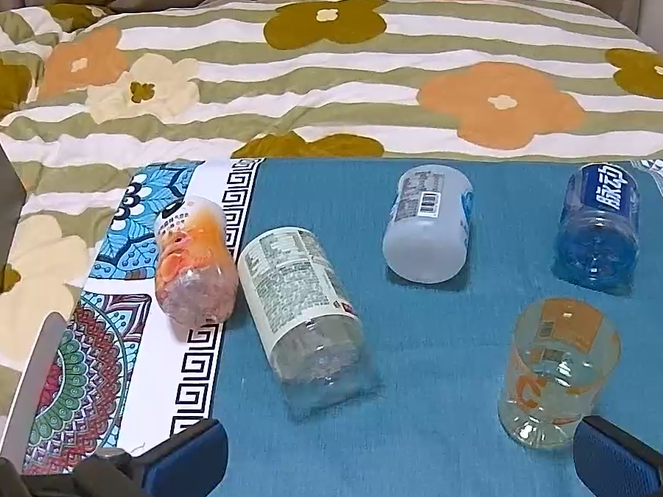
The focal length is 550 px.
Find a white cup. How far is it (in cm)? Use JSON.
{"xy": [430, 234], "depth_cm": 36.8}
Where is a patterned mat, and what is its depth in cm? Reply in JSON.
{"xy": [117, 347], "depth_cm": 36.1}
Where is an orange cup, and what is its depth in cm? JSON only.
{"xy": [190, 265], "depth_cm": 33.8}
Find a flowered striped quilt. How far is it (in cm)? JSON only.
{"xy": [337, 82], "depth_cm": 92.8}
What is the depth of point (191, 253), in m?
0.343
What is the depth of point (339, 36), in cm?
102.4
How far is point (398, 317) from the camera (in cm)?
38.6
